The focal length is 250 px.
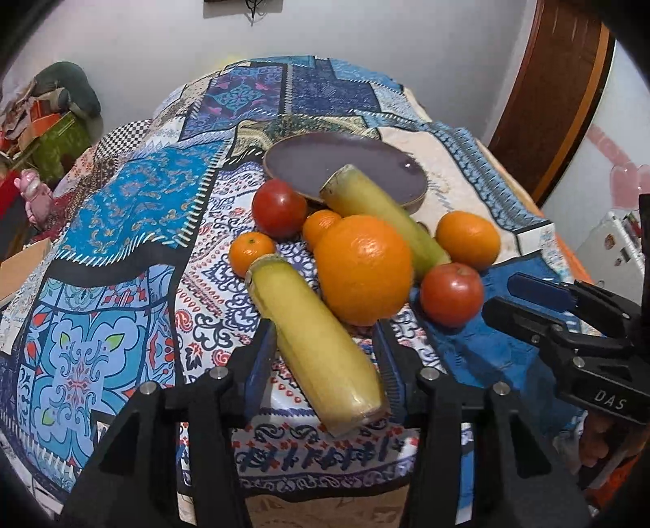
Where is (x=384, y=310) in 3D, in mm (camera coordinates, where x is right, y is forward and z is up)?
(33, 137, -27)

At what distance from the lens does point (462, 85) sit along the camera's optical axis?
135.7 cm

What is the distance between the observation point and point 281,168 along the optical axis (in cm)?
26.6

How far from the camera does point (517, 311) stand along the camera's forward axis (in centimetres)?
10.5

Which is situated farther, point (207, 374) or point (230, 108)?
point (230, 108)

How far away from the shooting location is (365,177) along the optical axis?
18.3 cm

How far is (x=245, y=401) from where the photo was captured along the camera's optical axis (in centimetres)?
6.7

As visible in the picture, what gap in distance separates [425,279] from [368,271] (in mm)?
61

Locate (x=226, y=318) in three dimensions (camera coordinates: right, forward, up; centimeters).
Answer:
(-6.2, 14.6, -3.5)

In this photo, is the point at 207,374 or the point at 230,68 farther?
the point at 230,68

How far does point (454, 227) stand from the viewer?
188 mm

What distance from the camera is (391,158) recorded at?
31.4cm

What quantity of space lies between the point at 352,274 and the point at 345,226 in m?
0.030

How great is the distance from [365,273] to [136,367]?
0.510ft

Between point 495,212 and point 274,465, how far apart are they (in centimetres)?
34.6

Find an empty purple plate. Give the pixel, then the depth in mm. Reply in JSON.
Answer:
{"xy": [309, 163], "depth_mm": 290}

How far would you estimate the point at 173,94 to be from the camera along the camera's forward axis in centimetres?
51.5

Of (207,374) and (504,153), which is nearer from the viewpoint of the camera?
(207,374)
